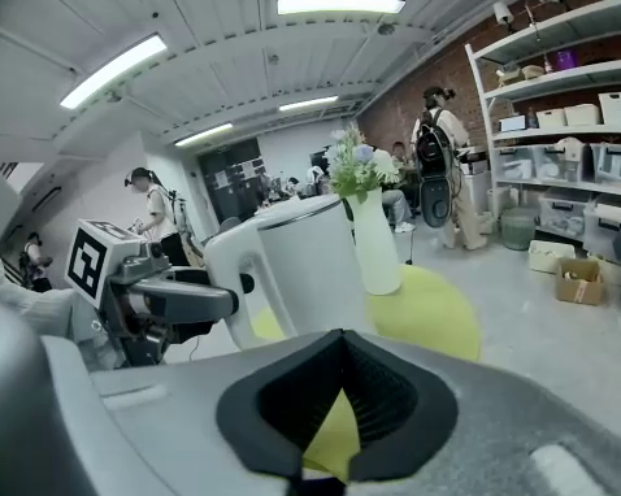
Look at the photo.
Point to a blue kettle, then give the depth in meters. not in view
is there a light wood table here no
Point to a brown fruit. no brown fruit in view
